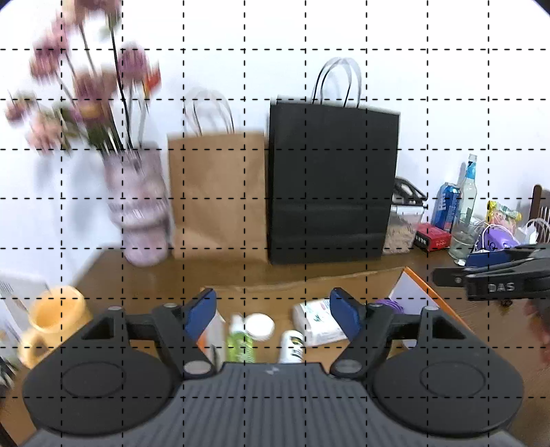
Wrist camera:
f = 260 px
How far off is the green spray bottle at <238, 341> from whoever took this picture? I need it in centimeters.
30.1
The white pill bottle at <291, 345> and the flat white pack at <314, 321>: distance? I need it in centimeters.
4.6
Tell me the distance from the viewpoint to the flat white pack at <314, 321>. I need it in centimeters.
31.9
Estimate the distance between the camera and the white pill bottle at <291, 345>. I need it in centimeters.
29.6
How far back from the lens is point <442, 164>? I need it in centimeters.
59.5
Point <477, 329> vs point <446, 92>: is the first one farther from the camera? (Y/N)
N
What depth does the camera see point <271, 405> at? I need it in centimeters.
4.6
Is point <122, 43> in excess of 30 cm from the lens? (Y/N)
Y
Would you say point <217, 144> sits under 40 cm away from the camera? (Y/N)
N
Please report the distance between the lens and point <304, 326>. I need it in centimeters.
31.9
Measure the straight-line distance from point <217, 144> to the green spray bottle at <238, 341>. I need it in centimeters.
36.1
